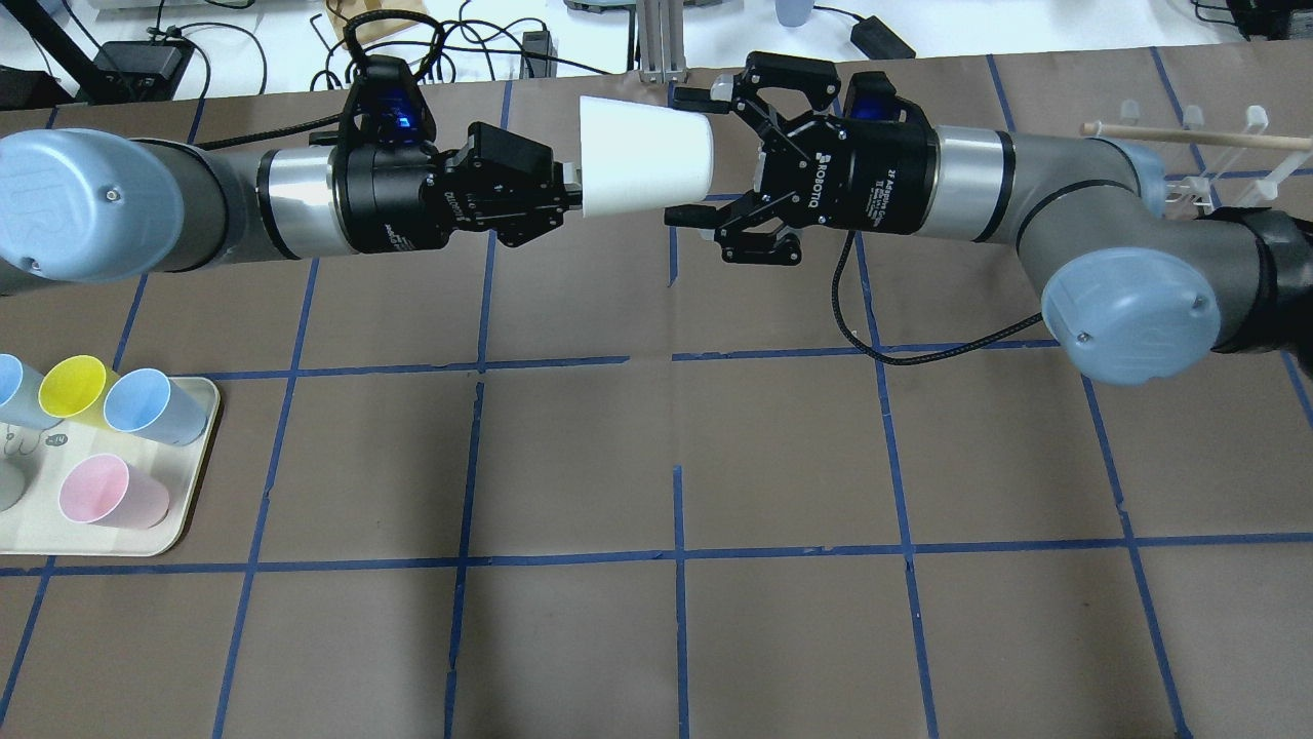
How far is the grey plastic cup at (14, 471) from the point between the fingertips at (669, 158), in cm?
89.1
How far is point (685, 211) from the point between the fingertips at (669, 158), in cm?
4.3
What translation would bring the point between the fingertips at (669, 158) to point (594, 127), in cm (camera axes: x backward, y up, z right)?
5.6, 0.3, -4.7
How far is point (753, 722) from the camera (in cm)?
71.3
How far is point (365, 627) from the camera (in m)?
0.771
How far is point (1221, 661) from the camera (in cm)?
71.8
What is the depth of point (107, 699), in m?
0.754
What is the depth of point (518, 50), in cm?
120.8
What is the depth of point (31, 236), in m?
0.351
